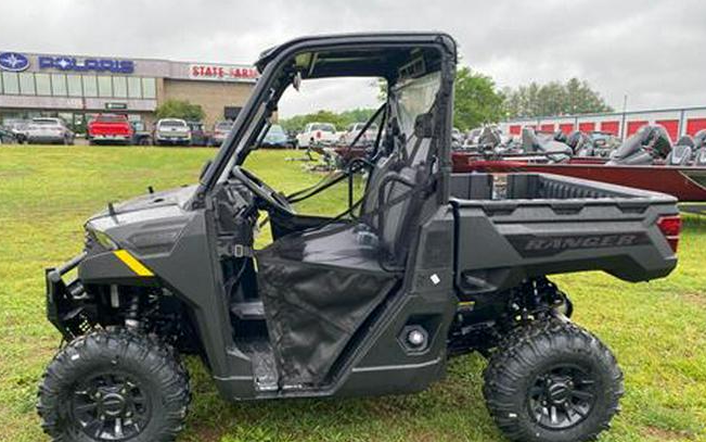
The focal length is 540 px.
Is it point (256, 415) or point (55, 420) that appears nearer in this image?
point (55, 420)

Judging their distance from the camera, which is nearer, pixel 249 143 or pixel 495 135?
pixel 249 143

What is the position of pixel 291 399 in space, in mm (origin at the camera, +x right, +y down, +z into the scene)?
(-301, 867, 2610)

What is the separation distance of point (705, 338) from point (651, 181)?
13.6 feet

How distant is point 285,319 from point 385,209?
79cm

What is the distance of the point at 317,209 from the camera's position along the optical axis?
3.14 meters

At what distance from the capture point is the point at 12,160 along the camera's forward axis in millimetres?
16933

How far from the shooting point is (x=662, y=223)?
2.70 metres

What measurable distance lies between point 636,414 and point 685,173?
581cm

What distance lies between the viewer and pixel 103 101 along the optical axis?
5043 cm

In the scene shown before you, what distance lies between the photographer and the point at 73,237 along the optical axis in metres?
7.29

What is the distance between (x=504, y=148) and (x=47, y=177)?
11.5 metres

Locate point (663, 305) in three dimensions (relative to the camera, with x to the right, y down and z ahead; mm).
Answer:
(2801, 764, 4821)

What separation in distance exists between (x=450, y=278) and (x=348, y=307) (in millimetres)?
515

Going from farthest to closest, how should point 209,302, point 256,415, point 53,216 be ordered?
1. point 53,216
2. point 256,415
3. point 209,302

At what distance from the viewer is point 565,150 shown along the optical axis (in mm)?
10099

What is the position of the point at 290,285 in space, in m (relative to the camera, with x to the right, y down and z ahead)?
(-0.31, 0.31, 2.63)

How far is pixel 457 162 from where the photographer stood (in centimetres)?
845

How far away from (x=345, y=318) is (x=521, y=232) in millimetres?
939

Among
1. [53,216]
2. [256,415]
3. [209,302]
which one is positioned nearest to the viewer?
[209,302]

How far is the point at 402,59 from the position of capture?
2920 mm

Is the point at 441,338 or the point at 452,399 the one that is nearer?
the point at 441,338

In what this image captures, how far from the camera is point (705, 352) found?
12.7ft
